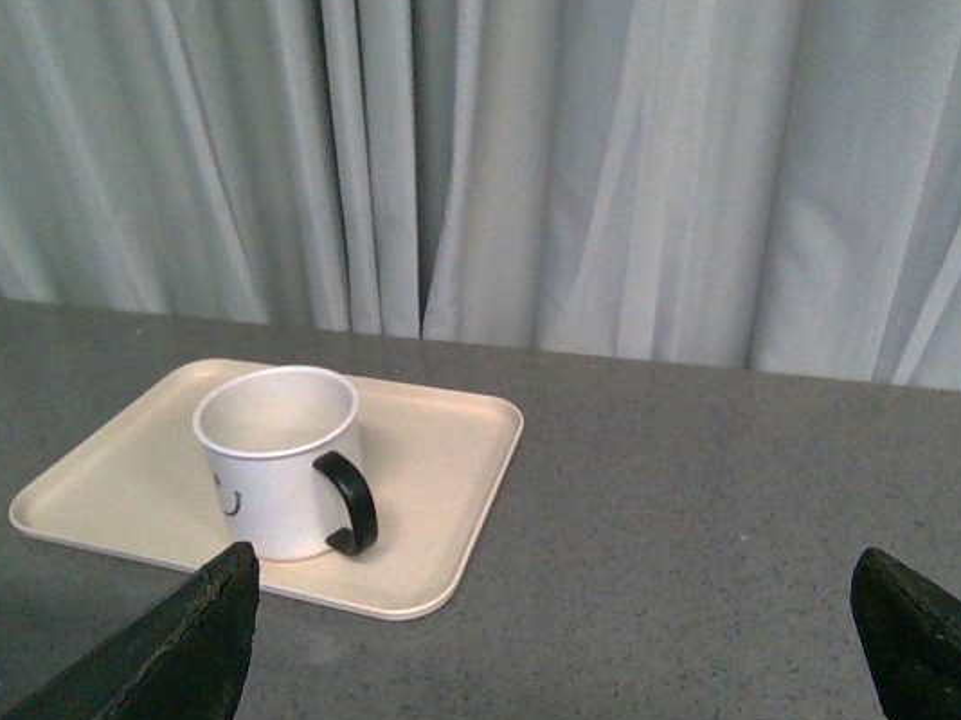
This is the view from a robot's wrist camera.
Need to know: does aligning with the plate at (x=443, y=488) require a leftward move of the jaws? Yes.
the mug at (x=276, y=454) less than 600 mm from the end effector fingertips Yes.
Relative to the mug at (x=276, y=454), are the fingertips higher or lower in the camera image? In the camera image, the fingertips appear lower than the mug at (x=276, y=454).
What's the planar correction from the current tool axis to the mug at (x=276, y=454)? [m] To line the gripper up with the mug at (x=276, y=454) in its own frame, it should move 0.131 m to the left and 0.151 m down.
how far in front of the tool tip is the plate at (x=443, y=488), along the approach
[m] About 0.331 m, forward only.
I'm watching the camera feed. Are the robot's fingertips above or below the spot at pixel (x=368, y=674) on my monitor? The robot's fingertips appear above the spot at pixel (x=368, y=674) in the photo.
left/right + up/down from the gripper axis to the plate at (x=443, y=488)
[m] Move 0.047 m to the left and 0.232 m down.
